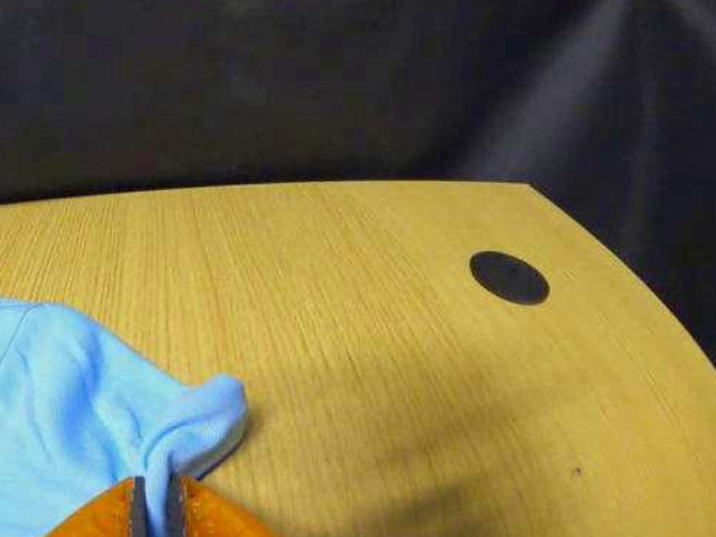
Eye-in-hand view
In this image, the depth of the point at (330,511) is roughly 134 millimeters.
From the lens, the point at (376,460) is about 153 millimeters away.
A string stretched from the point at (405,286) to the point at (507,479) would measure 122 millimeters.
